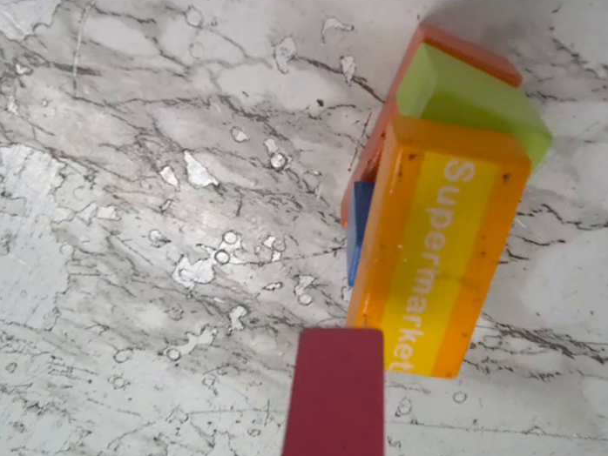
What is the true 3D distance from the pink block at pixel (335, 422) to the orange block at pixel (451, 171)? Use centimetres. Reply in plain English. Answer: It's about 5.2 centimetres.
Determine the physical width of the orange block at pixel (451, 171). Use centimetres. Reply in plain English. Answer: I'd say 3.0 centimetres.
nearer the camera? the pink block at pixel (335, 422) or the orange block at pixel (451, 171)
Reply in plain English. Answer: The pink block, by the look of it.
Figure out the length of the orange block at pixel (451, 171). Use centimetres. Reply in plain English. Answer: I make the orange block at pixel (451, 171) about 5.8 centimetres.
